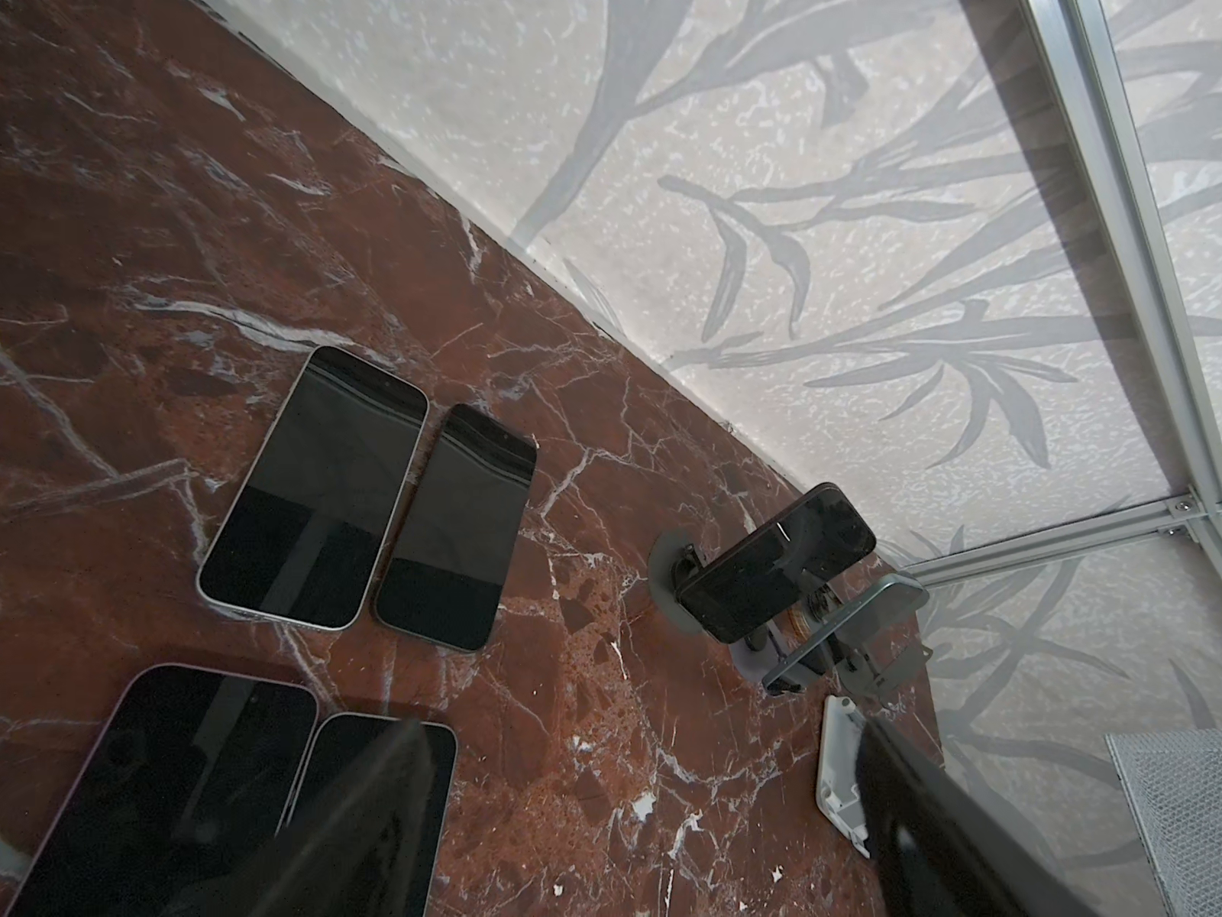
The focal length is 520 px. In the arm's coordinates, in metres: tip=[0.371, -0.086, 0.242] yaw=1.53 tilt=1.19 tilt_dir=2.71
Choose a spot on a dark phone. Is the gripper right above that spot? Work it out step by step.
Dark phone: pixel (806, 545)
Going straight down, the gripper lands at: (293, 791)
Gap right in the image: about 0.262 m
Gap up in the image: about 0.147 m
Image right, in the arm's axes = (cos(yaw), sin(yaw)) = (cos(1.53), sin(1.53)) = (0.041, 0.999)
Image up, in the arm's axes = (-sin(yaw), cos(yaw)) = (-0.999, 0.041)
Move = gap right * image right + gap up * image up = 0.262 * (0.041, 0.999) + 0.147 * (-0.999, 0.041) = (-0.136, 0.268) m
Target = tip + move = (0.371, -0.086) + (-0.136, 0.268) = (0.235, 0.182) m
Distance to move = sqrt((-0.136)^2 + 0.268^2) = 0.301 m
Lined up (within 0.02 m)? 0.301 >= 0.02, so no
